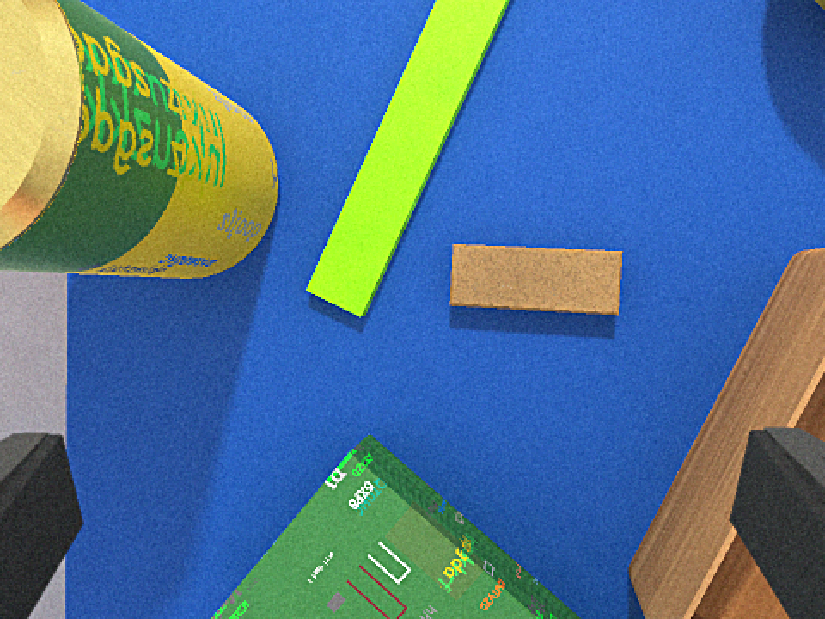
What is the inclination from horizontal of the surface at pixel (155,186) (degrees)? 90
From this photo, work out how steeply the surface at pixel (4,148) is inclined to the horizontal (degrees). 0
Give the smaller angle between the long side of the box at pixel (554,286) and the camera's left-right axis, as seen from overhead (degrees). 3
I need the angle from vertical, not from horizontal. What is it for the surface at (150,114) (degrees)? 0
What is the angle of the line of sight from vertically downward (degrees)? 9
